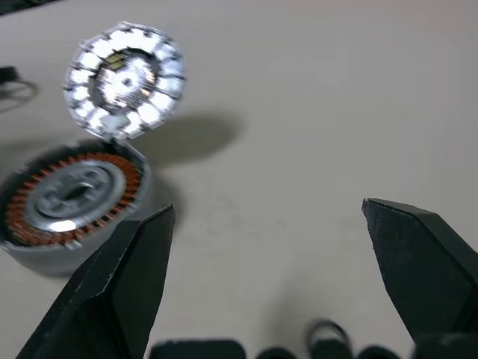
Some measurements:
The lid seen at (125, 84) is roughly 4 inches across.
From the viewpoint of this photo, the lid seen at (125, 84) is 8 inches away.
